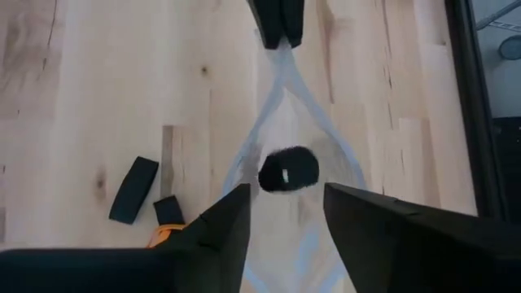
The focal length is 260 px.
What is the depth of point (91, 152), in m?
0.23
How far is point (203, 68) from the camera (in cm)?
26.6
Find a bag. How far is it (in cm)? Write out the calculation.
Location: (294, 263)
Endpoints: (234, 157), (365, 187)
Size in the image = √((365 − 234)² + (187 − 157)²) = 134 px
Real size ≈ 14.4 cm
Depth = focal length × real size ÷ size in the image = 260 × 14.4 ÷ 134 = 27.9 cm
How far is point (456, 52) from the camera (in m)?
0.34
